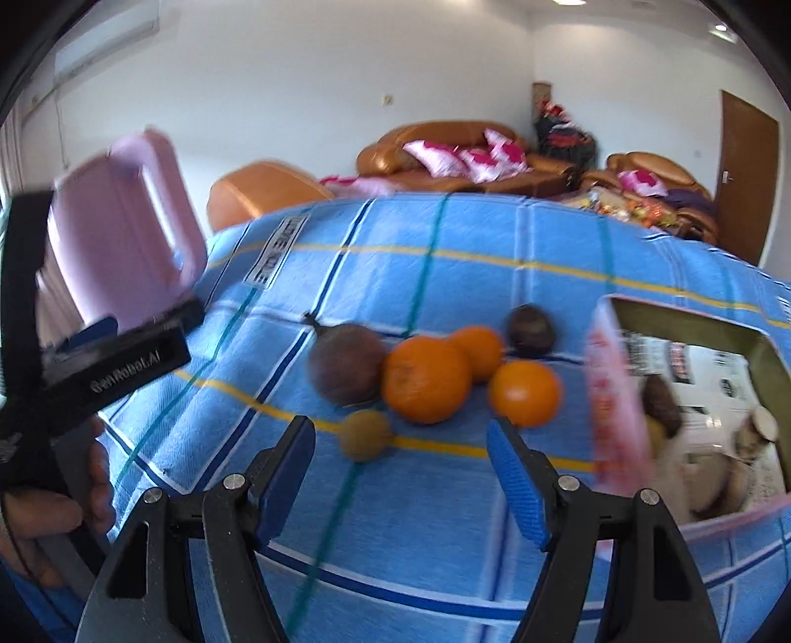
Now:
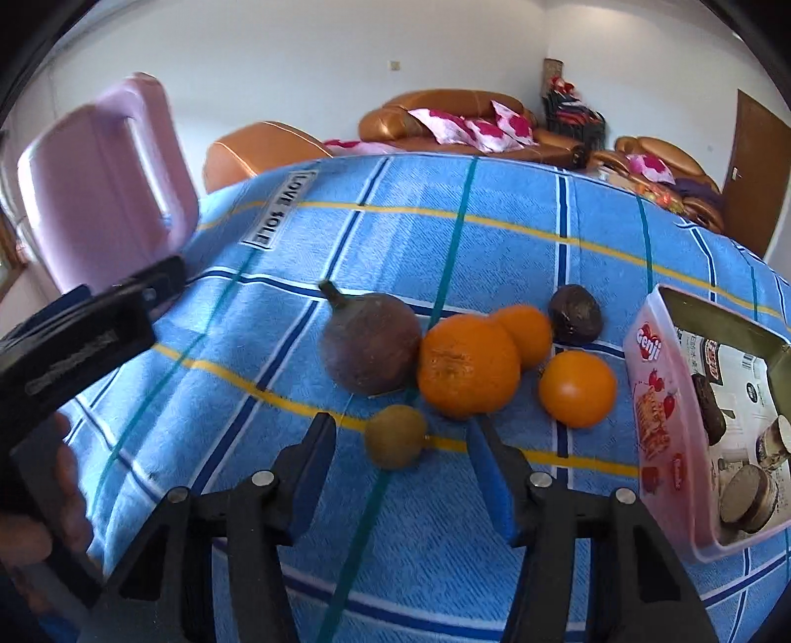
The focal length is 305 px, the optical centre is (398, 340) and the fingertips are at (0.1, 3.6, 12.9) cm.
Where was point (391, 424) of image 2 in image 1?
[358, 426]
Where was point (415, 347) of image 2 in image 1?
[380, 364]
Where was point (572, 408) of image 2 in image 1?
[519, 410]
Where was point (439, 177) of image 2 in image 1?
[413, 217]
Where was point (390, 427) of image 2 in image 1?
[358, 429]
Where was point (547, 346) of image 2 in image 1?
[497, 359]
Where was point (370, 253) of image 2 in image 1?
[352, 288]
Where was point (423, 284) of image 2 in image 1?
[396, 312]
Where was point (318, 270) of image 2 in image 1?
[309, 304]
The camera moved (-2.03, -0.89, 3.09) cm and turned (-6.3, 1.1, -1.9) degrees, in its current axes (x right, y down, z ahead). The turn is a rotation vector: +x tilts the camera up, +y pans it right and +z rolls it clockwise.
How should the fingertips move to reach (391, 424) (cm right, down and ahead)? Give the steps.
Same point in image 1: (358, 426)
Lens distortion: small
Without the rotation = (358, 426) rotated by (6.3, -1.1, 1.9) degrees = (351, 390)
Parallax in x = 351 − 391 = -40 px
Pixels from centre = 351 − 398 = -47 px
Depth = (focal length × move right − pixels from centre × move ahead) ÷ parallax = (305 × (-2.03) − (-47) × 3.09) ÷ (-40) = (-619.15 − (-145.23)) ÷ (-40) = -473.92 ÷ (-40) = 11.8 cm
Right of the camera ≈ -0.3 cm
Down from the camera ≈ 3.4 cm
Offset = (right, down, depth) − fingertips = (-0.3, 3.4, 11.8) − (0.1, 3.6, 12.9) = (-0.4, -0.2, -1.1) cm
Is that point where the fingertips would close? yes
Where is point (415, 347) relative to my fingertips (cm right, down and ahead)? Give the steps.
Same point in image 1: (380, 364)
Lens distortion: small
Without the rotation = (380, 364) rotated by (6.3, -1.1, 1.9) degrees = (374, 330)
Parallax in x = 374 − 415 = -41 px
Pixels from centre = 374 − 398 = -24 px
Depth = (focal length × move right − pixels from centre × move ahead) ÷ parallax = (305 × (-2.03) − (-24) × 3.09) ÷ (-41) = (-619.15 − (-74.16)) ÷ (-41) = -544.99 ÷ (-41) = 13.3 cm
Right of the camera = (x − centre x) × depth ÷ focal length = (415 − 398) × 13.3 ÷ 305 = 0.7 cm
Down from the camera = (y − centre y) × depth ÷ focal length = (347 − 340) × 13.3 ÷ 305 = 0.3 cm
Offset = (right, down, depth) − fingertips = (0.7, 0.3, 13.3) − (0.1, 3.6, 12.9) = (0.6, -3.3, 0.4) cm
Is that point where the fingertips would close? no
